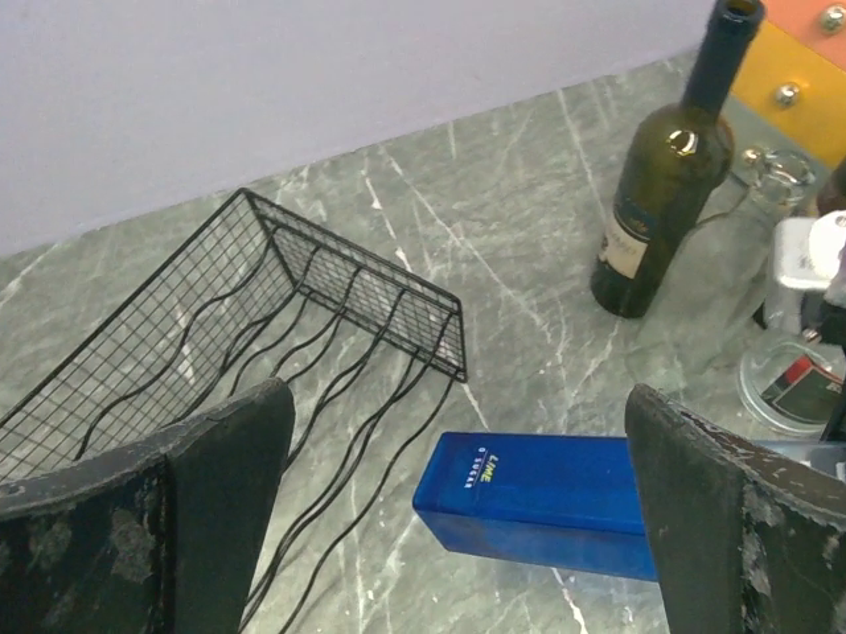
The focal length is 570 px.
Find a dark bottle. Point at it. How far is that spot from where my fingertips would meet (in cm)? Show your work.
Where the fingertips would meet: pixel (457, 387), depth ≈ 14.9 cm
Dark bottle: pixel (669, 172), depth ≈ 40.1 cm
Forward = object depth - fingertip depth = 40.1 - 14.9 = 25.2 cm
Right of the fingertips ≈ 13.9 cm
Down from the fingertips ≈ -12.2 cm
Distance = √(forward² + right² + down²) = √(25.2² + 13.9² + (-12.2)²) = 31.3 cm
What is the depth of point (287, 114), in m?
0.598
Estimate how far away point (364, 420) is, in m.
0.499
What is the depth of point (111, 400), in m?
0.505
